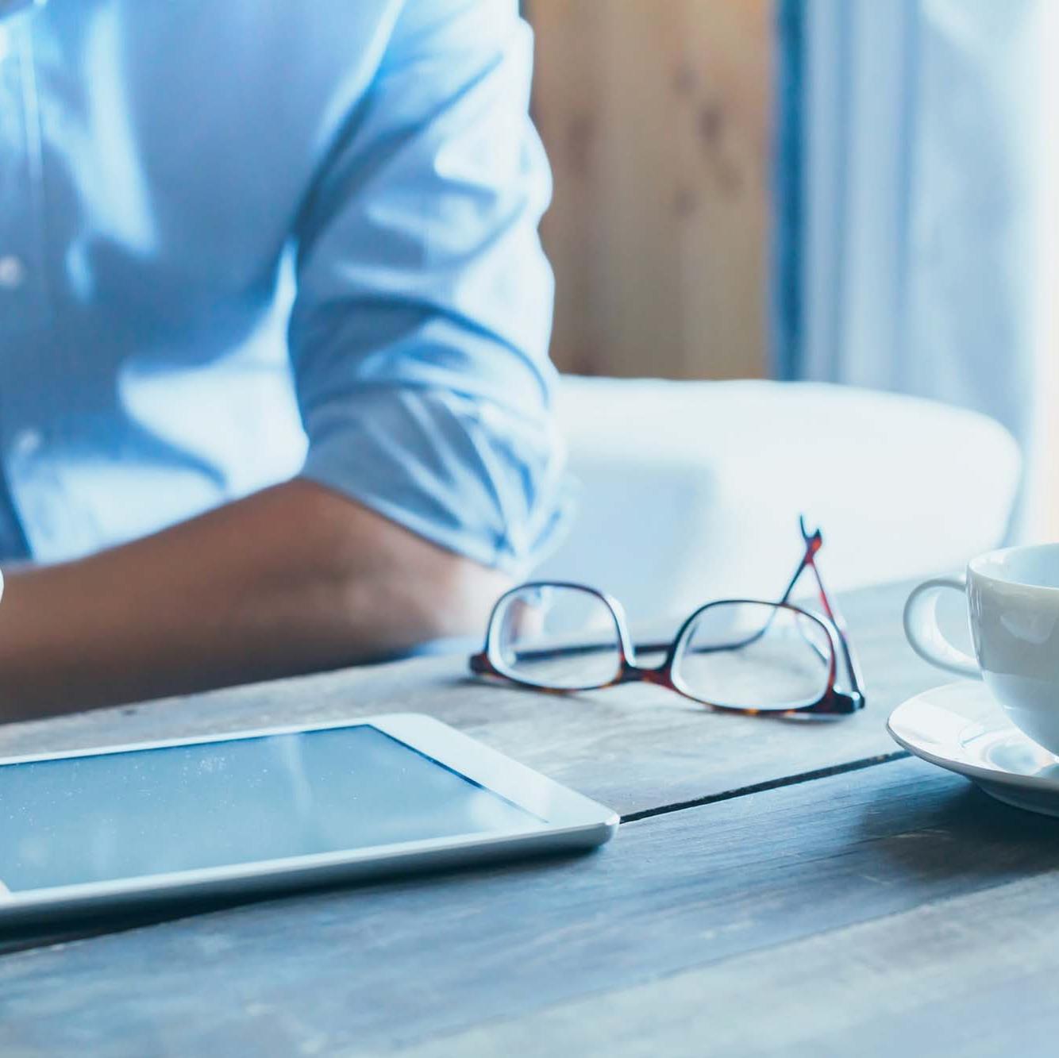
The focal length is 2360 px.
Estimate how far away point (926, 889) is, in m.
0.66
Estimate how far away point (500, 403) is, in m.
1.09
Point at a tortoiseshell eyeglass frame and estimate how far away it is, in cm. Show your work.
Pixel: (677, 645)
Edge pixels: (470, 658), (852, 648)
Span in the image = sqrt((852 - 470)**2 + (658 - 648)**2) = 382 px
Actual span ~ 13.7 cm
Distance = focal length * actual span / span in the image = 2360 * 13.7 / 382 = 84.6 cm
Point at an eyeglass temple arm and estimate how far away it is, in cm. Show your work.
Pixel: (825, 601)
Edge pixels: (799, 518), (859, 691)
Span in the image = sqrt((859 - 799)**2 + (691 - 518)**2) = 183 px
Actual span ~ 6.6 cm
Distance = focal length * actual span / span in the image = 2360 * 6.6 / 183 = 85.1 cm
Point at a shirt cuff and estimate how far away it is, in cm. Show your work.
Pixel: (446, 471)
Edge pixels: (306, 417), (564, 515)
Span in the image = sqrt((564 - 306)**2 + (515 - 417)**2) = 276 px
Actual span ~ 12.5 cm
Distance = focal length * actual span / span in the image = 2360 * 12.5 / 276 = 106.9 cm
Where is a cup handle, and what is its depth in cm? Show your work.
Pixel: (929, 630)
Edge pixels: (919, 585), (951, 671)
Span in the image = sqrt((951 - 919)**2 + (671 - 585)**2) = 92 px
Actual span ~ 3.1 cm
Distance = focal length * actual span / span in the image = 2360 * 3.1 / 92 = 79.5 cm
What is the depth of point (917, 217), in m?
2.00
